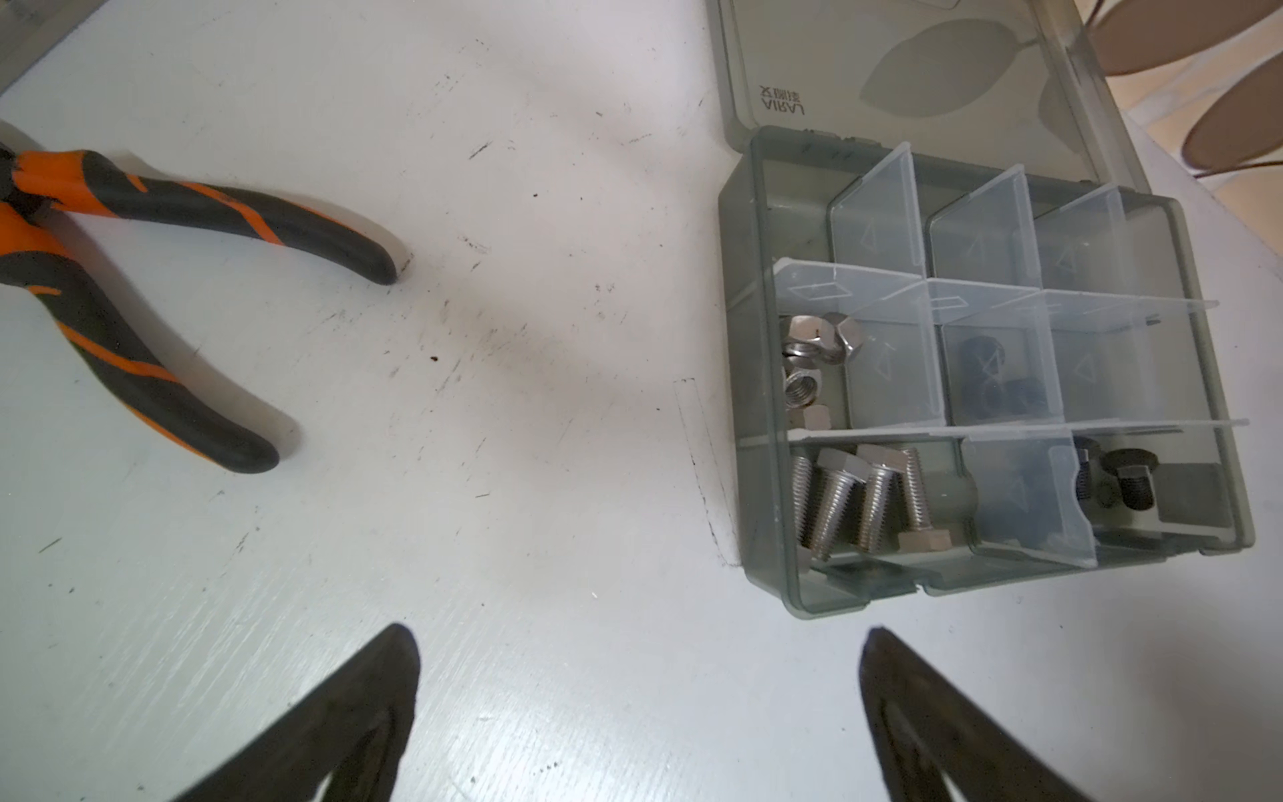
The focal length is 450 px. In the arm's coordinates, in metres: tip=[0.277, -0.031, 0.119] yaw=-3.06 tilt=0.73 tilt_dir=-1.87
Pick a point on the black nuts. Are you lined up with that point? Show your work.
Black nuts: at (990, 387)
Spot straight below the gripper: (564, 571)
Error right in the image ≈ 0.222 m
Error up in the image ≈ 0.083 m
Image right, in the arm's axes = (cos(yaw), sin(yaw)) = (cos(-3.06), sin(-3.06)) = (-0.997, -0.082)
Image up, in the arm's axes = (-sin(yaw), cos(yaw)) = (0.082, -0.997)
Move = error right × image right + error up × image up = 0.222 × (-0.997, -0.082) + 0.083 × (0.082, -0.997) = (-0.215, -0.101) m
Target = tip + move = (0.277, -0.031) + (-0.215, -0.101) = (0.062, -0.132) m
Length of the move = √((-0.215)² + (-0.101)²) = 0.238 m
Lined up (within 0.02 m)? 0.238 ≥ 0.02, so no
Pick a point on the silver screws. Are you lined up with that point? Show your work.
Silver screws: at (877, 506)
Spot straight below the gripper: (564, 571)
Error right in the image ≈ 0.150 m
Error up in the image ≈ 0.025 m
Image right, in the arm's axes = (cos(yaw), sin(yaw)) = (cos(-3.06), sin(-3.06)) = (-0.997, -0.082)
Image up, in the arm's axes = (-sin(yaw), cos(yaw)) = (0.082, -0.997)
Move = error right × image right + error up × image up = 0.150 × (-0.997, -0.082) + 0.025 × (0.082, -0.997) = (-0.147, -0.037) m
Target = tip + move = (0.277, -0.031) + (-0.147, -0.037) = (0.130, -0.068) m
Length of the move = √((-0.147)² + (-0.037)²) = 0.152 m
Lined up (within 0.02 m)? 0.152 ≥ 0.02, so no
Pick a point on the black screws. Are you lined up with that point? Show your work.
Black screws: at (1124, 479)
Spot straight below the gripper: (564, 571)
Error right in the image ≈ 0.343 m
Error up in the image ≈ 0.038 m
Image right, in the arm's axes = (cos(yaw), sin(yaw)) = (cos(-3.06), sin(-3.06)) = (-0.997, -0.082)
Image up, in the arm's axes = (-sin(yaw), cos(yaw)) = (0.082, -0.997)
Move = error right × image right + error up × image up = 0.343 × (-0.997, -0.082) + 0.038 × (0.082, -0.997) = (-0.339, -0.066) m
Target = tip + move = (0.277, -0.031) + (-0.339, -0.066) = (-0.062, -0.097) m
Length of the move = √((-0.339)² + (-0.066)²) = 0.345 m
Lined up (within 0.02 m)? 0.345 ≥ 0.02, so no
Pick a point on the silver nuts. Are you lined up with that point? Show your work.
Silver nuts: at (813, 349)
Spot straight below the gripper: (564, 571)
Error right in the image ≈ 0.110 m
Error up in the image ≈ 0.094 m
Image right, in the arm's axes = (cos(yaw), sin(yaw)) = (cos(-3.06), sin(-3.06)) = (-0.997, -0.082)
Image up, in the arm's axes = (-sin(yaw), cos(yaw)) = (0.082, -0.997)
Move = error right × image right + error up × image up = 0.110 × (-0.997, -0.082) + 0.094 × (0.082, -0.997) = (-0.102, -0.103) m
Target = tip + move = (0.277, -0.031) + (-0.102, -0.103) = (0.175, -0.134) m
Length of the move = √((-0.102)² + (-0.103)²) = 0.145 m
Lined up (within 0.02 m)? 0.145 ≥ 0.02, so no
